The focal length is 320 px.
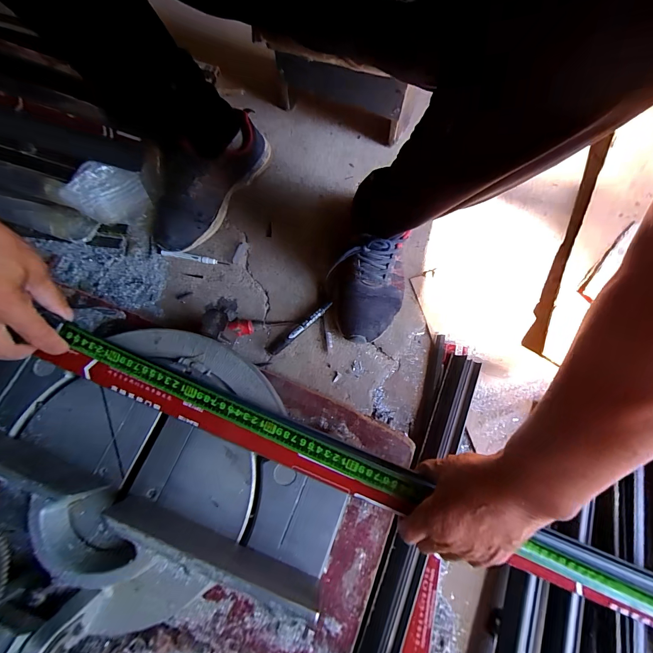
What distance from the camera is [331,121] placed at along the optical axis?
0.671 meters

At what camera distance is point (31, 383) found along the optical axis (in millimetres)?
385

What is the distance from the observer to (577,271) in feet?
1.857

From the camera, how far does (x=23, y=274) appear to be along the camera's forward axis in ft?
1.033

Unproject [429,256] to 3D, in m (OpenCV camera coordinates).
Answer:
(0.191, -0.128, 0.584)

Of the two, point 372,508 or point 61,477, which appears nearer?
point 61,477

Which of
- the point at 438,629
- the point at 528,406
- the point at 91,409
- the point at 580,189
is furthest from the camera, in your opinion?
the point at 580,189

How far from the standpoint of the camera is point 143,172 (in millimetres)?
539

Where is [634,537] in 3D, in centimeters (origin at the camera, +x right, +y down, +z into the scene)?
(41.8, 28.7, 43.2)

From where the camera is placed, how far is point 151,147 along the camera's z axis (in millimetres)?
552

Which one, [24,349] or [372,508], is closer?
[24,349]

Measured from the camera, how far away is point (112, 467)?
364 millimetres

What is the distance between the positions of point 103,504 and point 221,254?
0.401 metres

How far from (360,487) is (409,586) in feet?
0.587

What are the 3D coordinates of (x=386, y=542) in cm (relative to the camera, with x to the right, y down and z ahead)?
(8.1, 29.1, 42.8)

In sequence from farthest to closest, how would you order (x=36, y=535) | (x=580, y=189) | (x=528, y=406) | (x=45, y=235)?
(x=580, y=189) → (x=45, y=235) → (x=528, y=406) → (x=36, y=535)

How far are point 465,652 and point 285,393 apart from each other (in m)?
0.402

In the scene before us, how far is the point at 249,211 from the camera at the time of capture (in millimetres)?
605

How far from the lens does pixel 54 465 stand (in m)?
0.338

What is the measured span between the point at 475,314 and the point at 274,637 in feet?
1.774

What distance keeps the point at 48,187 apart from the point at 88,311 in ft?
0.690

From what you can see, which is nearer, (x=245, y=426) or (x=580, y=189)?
(x=245, y=426)

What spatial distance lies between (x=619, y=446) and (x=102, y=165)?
0.728m
